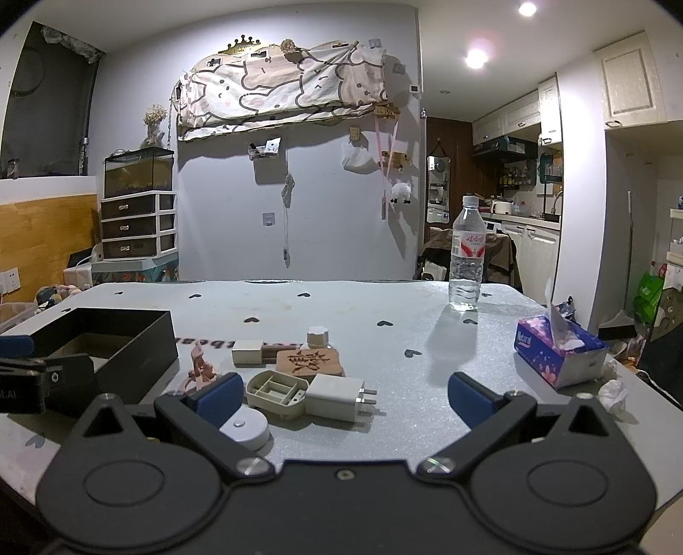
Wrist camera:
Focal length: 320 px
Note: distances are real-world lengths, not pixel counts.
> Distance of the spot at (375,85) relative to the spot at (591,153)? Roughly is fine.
Roughly 51 inches
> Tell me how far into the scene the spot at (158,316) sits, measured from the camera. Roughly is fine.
Roughly 15 inches
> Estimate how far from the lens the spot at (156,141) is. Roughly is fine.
Roughly 46 inches
